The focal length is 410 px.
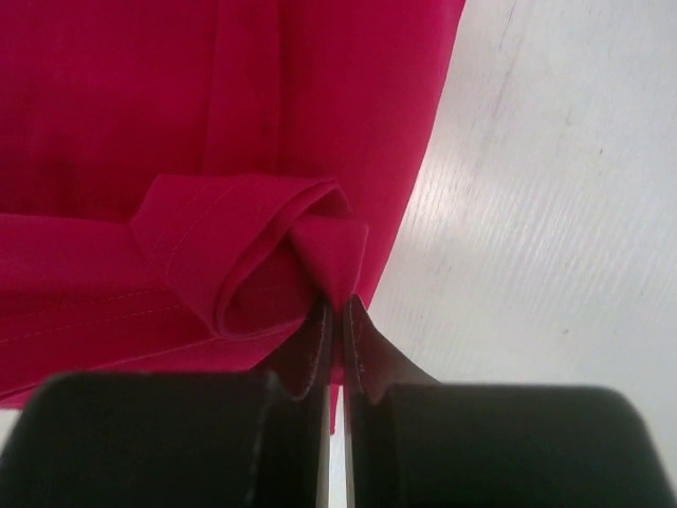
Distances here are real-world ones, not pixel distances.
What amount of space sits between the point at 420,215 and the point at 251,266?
0.101 metres

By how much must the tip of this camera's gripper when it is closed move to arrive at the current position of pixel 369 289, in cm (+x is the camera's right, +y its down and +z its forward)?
(1.7, -0.2, 6.0)

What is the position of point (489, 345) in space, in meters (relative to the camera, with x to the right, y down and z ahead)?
(0.085, 0.049, 0.234)

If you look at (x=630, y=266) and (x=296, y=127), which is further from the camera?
(x=630, y=266)

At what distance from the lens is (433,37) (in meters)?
0.168

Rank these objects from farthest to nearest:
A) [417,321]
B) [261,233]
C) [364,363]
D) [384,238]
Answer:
[417,321]
[384,238]
[261,233]
[364,363]

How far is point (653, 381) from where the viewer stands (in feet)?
0.831

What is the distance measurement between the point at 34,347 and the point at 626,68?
29.3 centimetres

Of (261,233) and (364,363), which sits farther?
(261,233)

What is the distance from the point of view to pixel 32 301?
0.169 meters

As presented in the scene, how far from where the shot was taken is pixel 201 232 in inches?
5.59

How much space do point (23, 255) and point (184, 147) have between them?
0.077m

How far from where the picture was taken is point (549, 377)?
245 mm

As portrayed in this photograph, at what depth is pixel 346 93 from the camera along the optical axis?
17.4 cm

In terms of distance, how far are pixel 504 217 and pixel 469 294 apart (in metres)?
0.045

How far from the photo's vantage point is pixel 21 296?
16.7 centimetres

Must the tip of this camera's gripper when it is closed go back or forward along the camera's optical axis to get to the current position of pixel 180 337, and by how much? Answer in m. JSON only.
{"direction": "forward", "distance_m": 0.027}

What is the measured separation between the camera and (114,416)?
0.032m

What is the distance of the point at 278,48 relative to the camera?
6.65 inches

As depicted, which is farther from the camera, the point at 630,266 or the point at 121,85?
the point at 630,266

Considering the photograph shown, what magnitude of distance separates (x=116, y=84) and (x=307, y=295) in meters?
0.121

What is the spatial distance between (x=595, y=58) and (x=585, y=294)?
0.122 metres

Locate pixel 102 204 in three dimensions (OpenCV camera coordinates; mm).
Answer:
(-106, -24, 183)

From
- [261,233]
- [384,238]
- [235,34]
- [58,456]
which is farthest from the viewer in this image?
[384,238]

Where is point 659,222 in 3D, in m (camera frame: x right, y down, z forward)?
(0.173, -0.020, 0.221)

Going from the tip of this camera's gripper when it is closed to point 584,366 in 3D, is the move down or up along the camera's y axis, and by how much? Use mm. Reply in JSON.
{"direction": "down", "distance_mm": 47}

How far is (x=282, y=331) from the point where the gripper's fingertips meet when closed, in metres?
0.031
